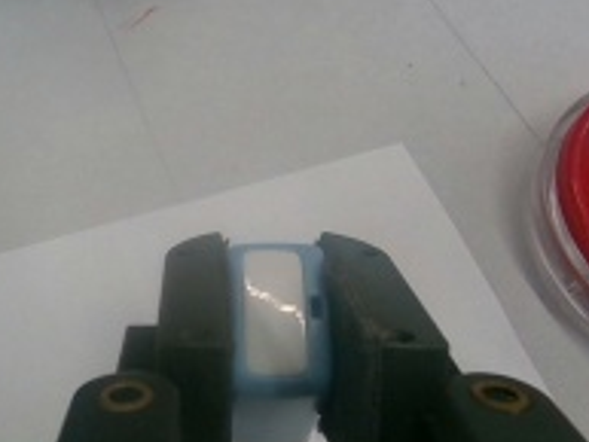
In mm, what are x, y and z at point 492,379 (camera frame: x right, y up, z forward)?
(22, -18, 76)

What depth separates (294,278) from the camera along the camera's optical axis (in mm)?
92

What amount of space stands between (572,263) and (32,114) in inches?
5.25

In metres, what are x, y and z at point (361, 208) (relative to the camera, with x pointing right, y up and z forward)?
(0.015, 0.003, 0.162)

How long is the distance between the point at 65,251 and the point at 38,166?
0.086 feet

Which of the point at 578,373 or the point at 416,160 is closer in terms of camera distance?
the point at 578,373

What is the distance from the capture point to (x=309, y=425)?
9.3 centimetres

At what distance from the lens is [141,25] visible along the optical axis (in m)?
0.187

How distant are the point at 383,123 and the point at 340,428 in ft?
0.353

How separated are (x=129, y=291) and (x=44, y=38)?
0.084m

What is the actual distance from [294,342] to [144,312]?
0.209 ft

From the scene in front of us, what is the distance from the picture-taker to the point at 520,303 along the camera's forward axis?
153 millimetres

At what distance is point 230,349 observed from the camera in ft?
0.243

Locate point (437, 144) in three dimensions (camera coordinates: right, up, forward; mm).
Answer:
(35, 19, 175)

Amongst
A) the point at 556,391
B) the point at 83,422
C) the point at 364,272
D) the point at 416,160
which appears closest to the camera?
the point at 83,422

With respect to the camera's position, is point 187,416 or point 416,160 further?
point 416,160

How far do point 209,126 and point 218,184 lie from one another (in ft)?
0.060

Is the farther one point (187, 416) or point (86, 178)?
point (86, 178)

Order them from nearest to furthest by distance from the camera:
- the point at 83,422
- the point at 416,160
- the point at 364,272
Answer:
the point at 83,422 < the point at 364,272 < the point at 416,160

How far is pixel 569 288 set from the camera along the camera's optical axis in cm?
15.3

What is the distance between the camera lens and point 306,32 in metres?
0.192

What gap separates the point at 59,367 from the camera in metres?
0.133

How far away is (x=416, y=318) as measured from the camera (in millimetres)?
80
